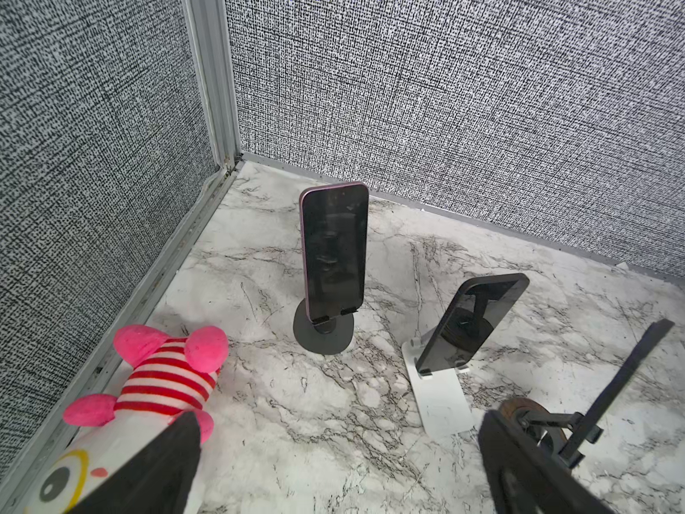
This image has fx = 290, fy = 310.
If the black phone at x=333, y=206 and the pink-and-white plush toy were both pushed rightward across the camera's view, which of the pink-and-white plush toy or the black phone would be in the lead? The black phone
To grab the black phone from the side while staying clear of the pink-and-white plush toy, approach from its left or right side, camera's view? Right
With y measured downward from the top of the image, whose center has the lower y number, the black phone or the pink-and-white plush toy? The black phone
